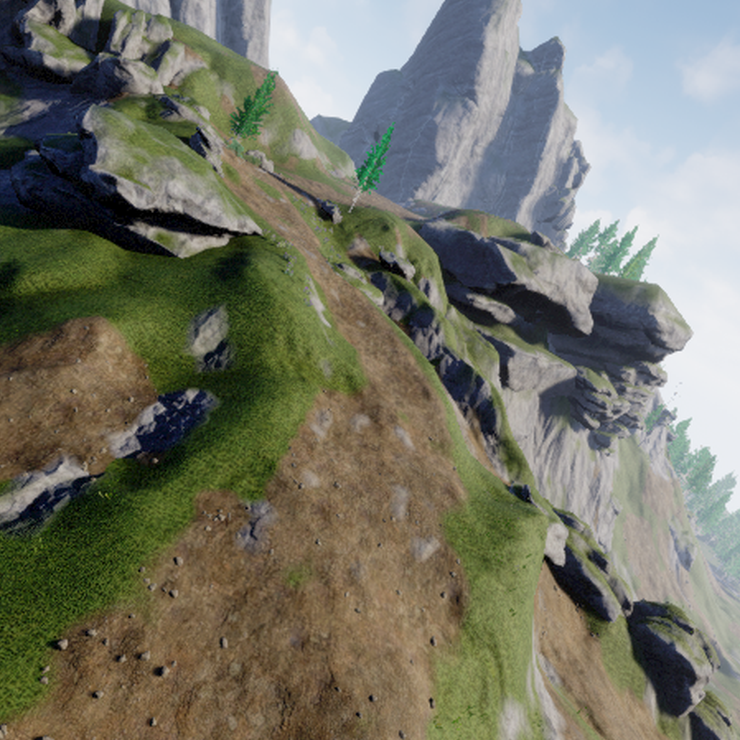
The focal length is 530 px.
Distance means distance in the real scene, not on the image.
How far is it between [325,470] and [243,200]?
95.2 ft

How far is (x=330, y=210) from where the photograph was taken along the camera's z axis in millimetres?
58448

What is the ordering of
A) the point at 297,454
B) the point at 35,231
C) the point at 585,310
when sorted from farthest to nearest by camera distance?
the point at 585,310, the point at 35,231, the point at 297,454

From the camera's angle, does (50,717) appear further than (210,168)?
No

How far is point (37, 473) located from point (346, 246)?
138 feet

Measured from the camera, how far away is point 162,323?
2826 cm

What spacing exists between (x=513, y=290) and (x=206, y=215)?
147 feet

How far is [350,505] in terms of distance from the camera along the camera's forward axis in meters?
23.6

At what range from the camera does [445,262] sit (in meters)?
69.1

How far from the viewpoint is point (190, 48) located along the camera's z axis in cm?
6377

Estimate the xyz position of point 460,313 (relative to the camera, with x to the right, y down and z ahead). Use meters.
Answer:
(10.86, -7.02, 65.58)

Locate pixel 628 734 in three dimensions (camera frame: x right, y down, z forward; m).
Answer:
(15.12, 21.45, 33.46)

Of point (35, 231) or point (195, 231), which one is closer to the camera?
point (35, 231)

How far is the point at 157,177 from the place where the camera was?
105ft

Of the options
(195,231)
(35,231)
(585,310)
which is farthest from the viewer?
(585,310)

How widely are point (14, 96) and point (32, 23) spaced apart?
10018 mm

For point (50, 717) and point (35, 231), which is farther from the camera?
point (35, 231)

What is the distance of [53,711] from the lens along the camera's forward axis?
506 inches

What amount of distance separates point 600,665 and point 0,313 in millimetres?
42602

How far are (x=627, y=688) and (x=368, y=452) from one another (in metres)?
26.8

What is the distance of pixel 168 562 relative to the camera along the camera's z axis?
56.6 feet

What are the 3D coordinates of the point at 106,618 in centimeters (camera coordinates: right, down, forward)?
(-774, 725, 1505)

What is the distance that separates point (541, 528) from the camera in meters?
30.6
